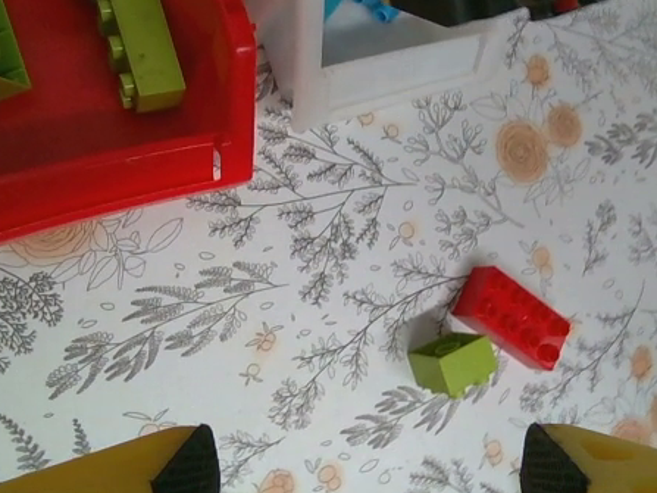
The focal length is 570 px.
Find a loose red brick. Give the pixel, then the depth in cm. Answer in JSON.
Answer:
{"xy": [512, 317], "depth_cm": 30.7}

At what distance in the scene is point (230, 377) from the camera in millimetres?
269

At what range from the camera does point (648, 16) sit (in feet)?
1.310

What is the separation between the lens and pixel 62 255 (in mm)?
248

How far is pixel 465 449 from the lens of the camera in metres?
0.311

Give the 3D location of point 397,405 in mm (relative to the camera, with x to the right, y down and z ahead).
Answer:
(36, 83, 299)

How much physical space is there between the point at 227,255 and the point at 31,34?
0.411 ft

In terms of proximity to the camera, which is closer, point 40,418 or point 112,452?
point 112,452

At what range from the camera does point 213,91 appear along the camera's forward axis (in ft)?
0.745

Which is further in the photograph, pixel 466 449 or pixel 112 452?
pixel 466 449

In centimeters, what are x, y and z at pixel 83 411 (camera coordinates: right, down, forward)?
(-10.3, 6.9, 24.6)

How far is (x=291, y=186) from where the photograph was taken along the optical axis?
28.8cm

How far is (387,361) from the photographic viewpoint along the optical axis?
29.9 cm

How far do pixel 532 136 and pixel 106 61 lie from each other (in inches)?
9.59

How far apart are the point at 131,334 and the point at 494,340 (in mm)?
190

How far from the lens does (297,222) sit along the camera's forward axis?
0.288m

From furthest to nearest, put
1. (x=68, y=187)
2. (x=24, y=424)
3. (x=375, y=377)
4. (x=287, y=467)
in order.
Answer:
(x=375, y=377) → (x=287, y=467) → (x=24, y=424) → (x=68, y=187)

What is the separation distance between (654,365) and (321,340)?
24.0cm

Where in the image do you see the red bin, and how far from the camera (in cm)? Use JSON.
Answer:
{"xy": [90, 183], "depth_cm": 21.6}
